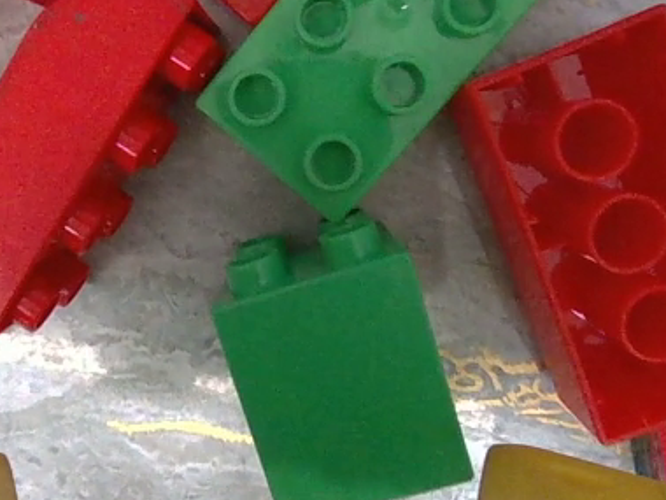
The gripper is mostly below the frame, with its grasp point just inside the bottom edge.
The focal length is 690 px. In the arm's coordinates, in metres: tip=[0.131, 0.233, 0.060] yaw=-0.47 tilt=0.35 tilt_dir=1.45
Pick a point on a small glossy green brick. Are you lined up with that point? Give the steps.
Small glossy green brick: pixel (337, 372)
Spot straight below the gripper: (260, 440)
Gap right in the picture ≈ 0.011 m
Gap up in the picture ≈ 0.011 m
Picture right, in the arm's axes = (cos(yaw), sin(yaw)) = (cos(-0.47), sin(-0.47)) = (0.892, -0.453)
Picture up, in the arm's axes = (-sin(yaw), cos(yaw)) = (0.453, 0.892)
Move = gap right · picture right + gap up · picture up = 0.011 · (0.892, -0.453) + 0.011 · (0.453, 0.892) = (0.015, 0.005) m
New position = tip + move = (0.131, 0.233) + (0.015, 0.005) = (0.146, 0.238) m
Distance to move = √(0.015² + 0.005²) = 0.016 m
Lined up (within 0.02 m)? 0.016 < 0.02, so yes
